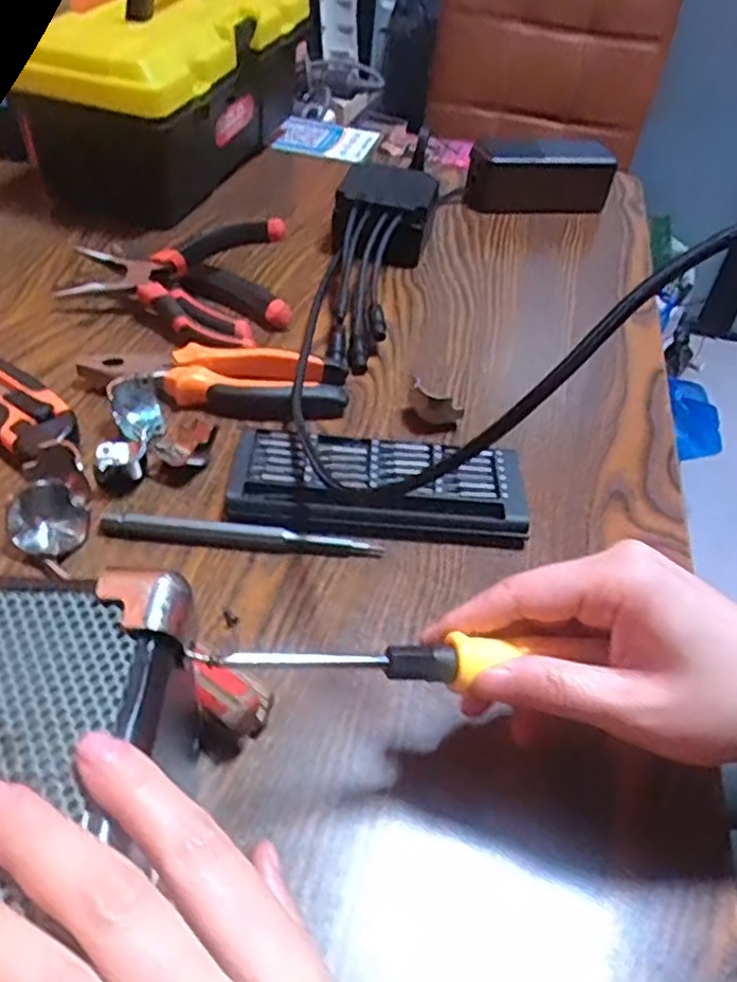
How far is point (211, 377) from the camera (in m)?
0.437
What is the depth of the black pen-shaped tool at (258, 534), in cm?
36.1
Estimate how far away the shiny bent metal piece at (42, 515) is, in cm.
34.7
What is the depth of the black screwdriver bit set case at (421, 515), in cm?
39.1
